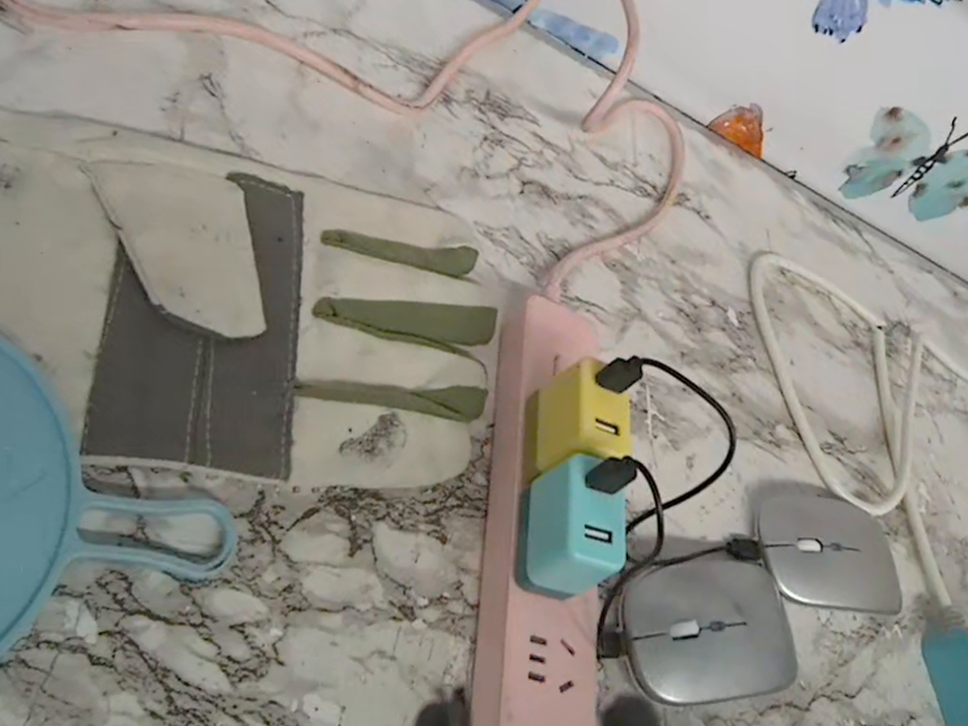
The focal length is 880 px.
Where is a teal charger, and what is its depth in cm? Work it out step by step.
Position in the image: (573, 502)
Edge pixels: (525, 519), (625, 531)
Size in pixels = √((625 − 525)² + (531 − 519)²) = 101 px
Actual size ≈ 3.9 cm
Distance = focal length × actual size / size in pixels = 880 × 3.9 / 101 = 34.0 cm
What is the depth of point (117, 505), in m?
0.303
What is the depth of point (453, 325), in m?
0.420
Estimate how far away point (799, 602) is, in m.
0.470
